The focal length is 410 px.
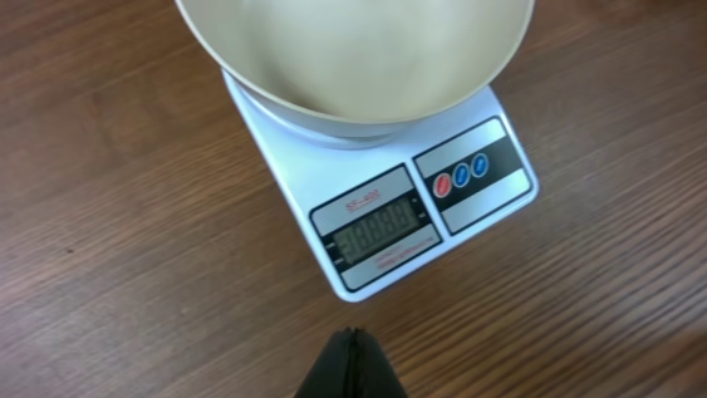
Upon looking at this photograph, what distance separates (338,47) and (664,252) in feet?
0.90

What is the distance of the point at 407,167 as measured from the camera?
252 millimetres

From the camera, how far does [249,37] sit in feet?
0.75

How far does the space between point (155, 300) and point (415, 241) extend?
6.29 inches

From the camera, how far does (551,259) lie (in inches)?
10.95

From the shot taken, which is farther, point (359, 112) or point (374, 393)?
point (359, 112)

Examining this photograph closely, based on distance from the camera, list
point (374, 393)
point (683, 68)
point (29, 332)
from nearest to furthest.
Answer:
1. point (374, 393)
2. point (29, 332)
3. point (683, 68)

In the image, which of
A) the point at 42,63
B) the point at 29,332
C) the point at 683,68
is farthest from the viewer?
the point at 683,68

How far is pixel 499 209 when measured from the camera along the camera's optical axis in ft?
0.86

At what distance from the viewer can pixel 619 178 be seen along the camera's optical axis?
0.30 m

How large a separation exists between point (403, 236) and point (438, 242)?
0.91 inches

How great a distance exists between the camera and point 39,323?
0.23m

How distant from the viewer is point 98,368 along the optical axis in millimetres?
231

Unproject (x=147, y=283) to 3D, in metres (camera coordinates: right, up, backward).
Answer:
(-0.123, -0.050, -0.243)

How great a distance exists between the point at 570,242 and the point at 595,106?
107 mm

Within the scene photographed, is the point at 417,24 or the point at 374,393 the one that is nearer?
the point at 374,393

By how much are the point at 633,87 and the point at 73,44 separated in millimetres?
399

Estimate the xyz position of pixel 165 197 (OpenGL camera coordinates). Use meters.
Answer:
(-0.116, 0.001, -0.252)

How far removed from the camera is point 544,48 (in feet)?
1.01

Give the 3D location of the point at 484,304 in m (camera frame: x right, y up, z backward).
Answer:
(0.087, -0.070, -0.267)

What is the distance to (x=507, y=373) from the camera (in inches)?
10.27

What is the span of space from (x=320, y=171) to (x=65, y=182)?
0.508 feet

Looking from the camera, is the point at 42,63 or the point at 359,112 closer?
the point at 359,112
